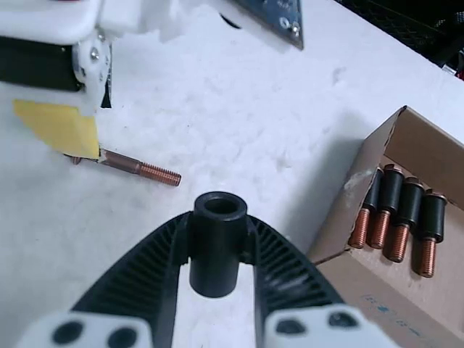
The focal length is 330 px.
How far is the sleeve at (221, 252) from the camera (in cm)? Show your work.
Actual size ≈ 4.1 cm
Endpoints: (221, 192), (221, 296)
Size in pixels = 296 − 192 = 104 px
Depth = focal length × actual size / size in pixels = 330 × 4.1 / 104 = 13.0 cm
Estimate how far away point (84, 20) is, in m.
0.103
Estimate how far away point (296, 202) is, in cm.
24.6
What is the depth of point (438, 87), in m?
0.365
